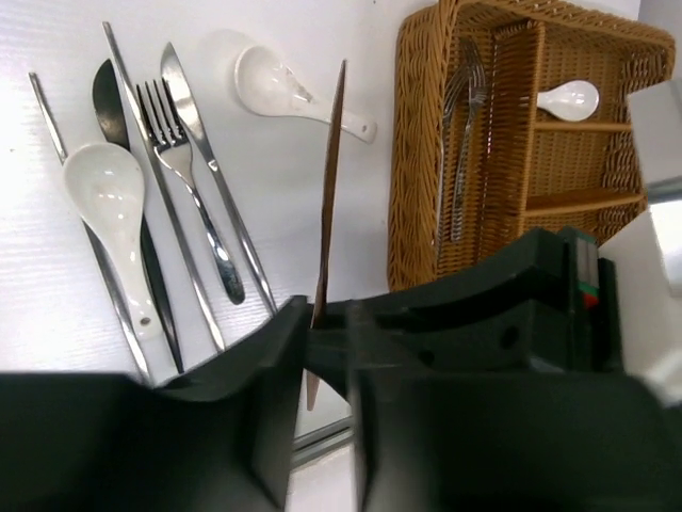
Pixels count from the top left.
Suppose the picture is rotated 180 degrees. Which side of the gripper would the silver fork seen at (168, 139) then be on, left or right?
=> right
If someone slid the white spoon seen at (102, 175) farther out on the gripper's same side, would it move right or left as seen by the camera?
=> left
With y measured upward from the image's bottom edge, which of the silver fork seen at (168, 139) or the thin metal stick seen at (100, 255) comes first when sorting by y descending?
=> the silver fork
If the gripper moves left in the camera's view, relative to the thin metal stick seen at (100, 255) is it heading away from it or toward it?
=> toward it
